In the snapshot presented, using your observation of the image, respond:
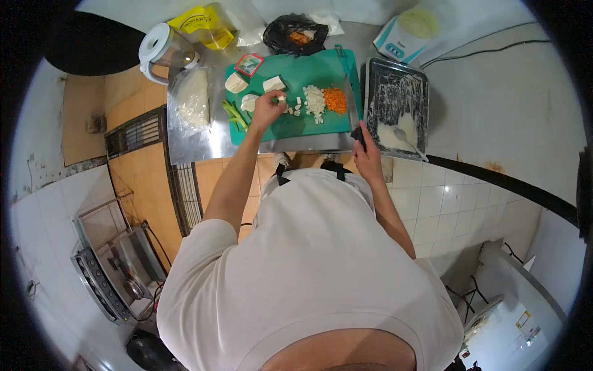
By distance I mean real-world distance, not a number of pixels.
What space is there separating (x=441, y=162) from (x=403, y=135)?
363 mm

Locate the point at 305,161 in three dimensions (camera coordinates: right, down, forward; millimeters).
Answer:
(38, -251, 1500)

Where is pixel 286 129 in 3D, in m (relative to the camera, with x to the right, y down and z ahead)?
(-0.045, -0.210, 0.596)

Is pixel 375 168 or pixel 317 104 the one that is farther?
pixel 317 104

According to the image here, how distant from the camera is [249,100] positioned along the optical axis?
0.533m

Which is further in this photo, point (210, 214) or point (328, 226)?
point (210, 214)

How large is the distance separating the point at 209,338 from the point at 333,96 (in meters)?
0.646

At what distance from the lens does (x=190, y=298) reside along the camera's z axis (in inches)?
6.26

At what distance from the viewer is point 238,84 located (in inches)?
19.92

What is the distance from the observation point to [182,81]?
1.724ft

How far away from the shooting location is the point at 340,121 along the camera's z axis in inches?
23.02

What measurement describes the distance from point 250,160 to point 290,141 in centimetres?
96.9

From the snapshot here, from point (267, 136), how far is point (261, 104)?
0.142 m

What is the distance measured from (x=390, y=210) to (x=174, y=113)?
77.6cm

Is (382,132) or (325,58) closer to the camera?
(325,58)

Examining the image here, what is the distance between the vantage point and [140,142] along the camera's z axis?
5.172ft

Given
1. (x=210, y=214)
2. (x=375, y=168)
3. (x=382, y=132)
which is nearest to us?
(x=210, y=214)

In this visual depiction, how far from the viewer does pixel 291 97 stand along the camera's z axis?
564 mm

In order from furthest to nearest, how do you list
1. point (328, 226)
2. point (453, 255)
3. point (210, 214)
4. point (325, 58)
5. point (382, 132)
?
point (453, 255), point (382, 132), point (325, 58), point (210, 214), point (328, 226)

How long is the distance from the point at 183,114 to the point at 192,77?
0.150 meters

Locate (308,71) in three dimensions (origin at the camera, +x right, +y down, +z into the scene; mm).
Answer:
(27, -400, 531)

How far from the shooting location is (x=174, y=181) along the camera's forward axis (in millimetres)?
1588

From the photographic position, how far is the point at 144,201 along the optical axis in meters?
1.694
